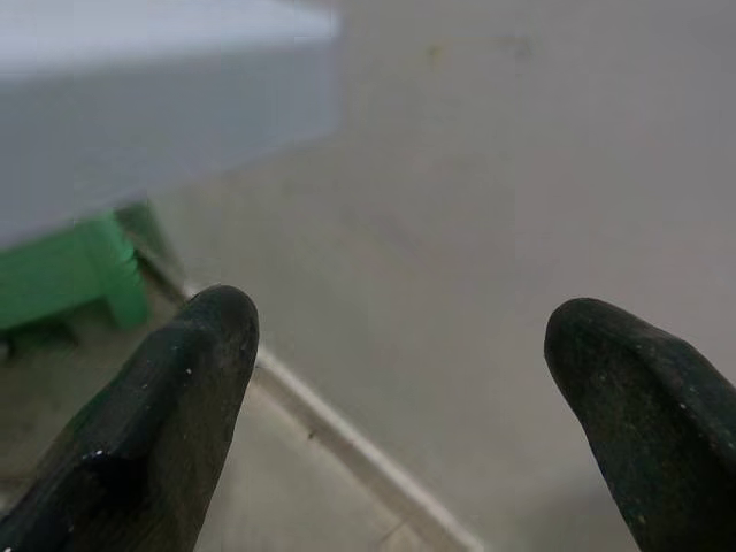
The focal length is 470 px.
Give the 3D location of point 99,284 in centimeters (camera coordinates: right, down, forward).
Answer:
(-50.6, 1.5, 86.3)

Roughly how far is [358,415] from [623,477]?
703 millimetres

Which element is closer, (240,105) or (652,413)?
(652,413)

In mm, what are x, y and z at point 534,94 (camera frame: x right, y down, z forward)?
(117, -130, 333)

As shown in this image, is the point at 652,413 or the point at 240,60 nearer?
the point at 652,413

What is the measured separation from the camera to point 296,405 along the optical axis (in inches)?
32.87

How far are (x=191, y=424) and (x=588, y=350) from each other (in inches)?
2.76

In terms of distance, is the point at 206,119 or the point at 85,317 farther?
the point at 85,317

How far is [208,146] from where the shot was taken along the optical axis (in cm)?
13.7

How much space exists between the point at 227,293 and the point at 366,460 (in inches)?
28.96

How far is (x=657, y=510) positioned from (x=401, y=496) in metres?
0.744

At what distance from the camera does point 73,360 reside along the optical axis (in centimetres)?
85.6

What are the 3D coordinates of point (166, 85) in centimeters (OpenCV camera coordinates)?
(-5.3, -4.9, 12.0)

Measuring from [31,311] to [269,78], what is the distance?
35.31 inches

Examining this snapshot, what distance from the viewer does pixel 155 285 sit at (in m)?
0.994

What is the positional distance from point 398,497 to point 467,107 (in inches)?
24.34

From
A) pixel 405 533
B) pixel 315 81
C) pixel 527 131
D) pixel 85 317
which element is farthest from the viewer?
pixel 85 317

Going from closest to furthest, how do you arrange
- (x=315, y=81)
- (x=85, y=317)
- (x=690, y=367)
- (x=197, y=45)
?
(x=690, y=367), (x=197, y=45), (x=315, y=81), (x=85, y=317)

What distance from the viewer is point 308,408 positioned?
0.817 m

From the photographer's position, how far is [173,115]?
124mm

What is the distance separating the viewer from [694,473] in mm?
61

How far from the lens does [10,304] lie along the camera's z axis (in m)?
0.798

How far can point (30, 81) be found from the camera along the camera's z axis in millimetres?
97
